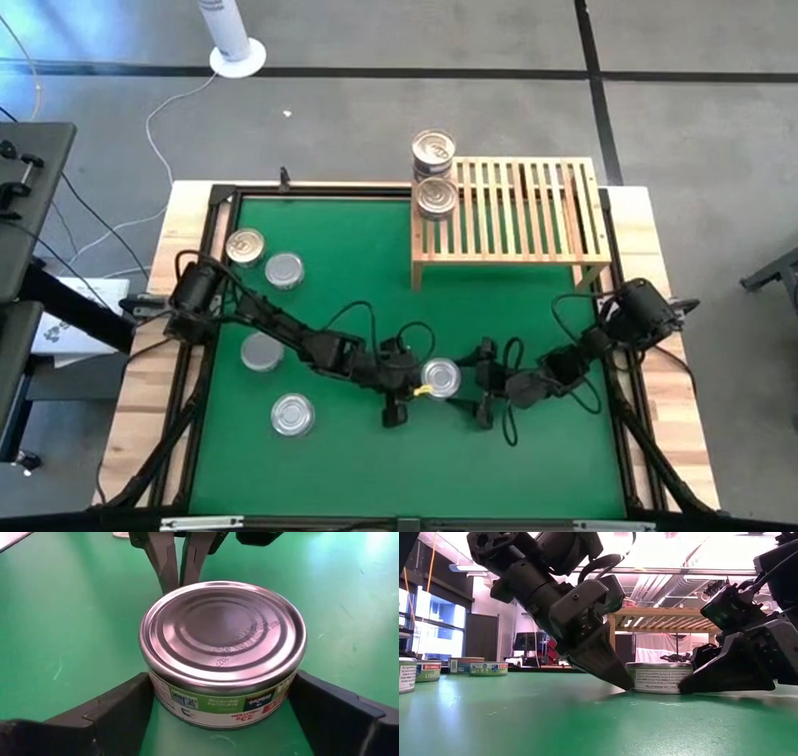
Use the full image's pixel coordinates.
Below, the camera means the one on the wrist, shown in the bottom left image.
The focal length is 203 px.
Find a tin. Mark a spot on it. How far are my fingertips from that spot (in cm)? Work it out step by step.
Where the fingertips would meet: at (222, 678), depth ≈ 10.9 cm
Tin: at (222, 653), depth ≈ 8.0 cm
Ahead = object depth - fingertip depth = 8.0 - 10.9 = -2.9 cm
Right of the fingertips ≈ -0.3 cm
Down from the fingertips ≈ -1.5 cm
Total distance = √(ahead² + right² + down²) = √((-2.9)² + (-0.3)² + (-1.5)²) = 3.3 cm
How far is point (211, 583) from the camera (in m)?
0.11
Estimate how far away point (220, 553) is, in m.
0.26
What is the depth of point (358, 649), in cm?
13.1
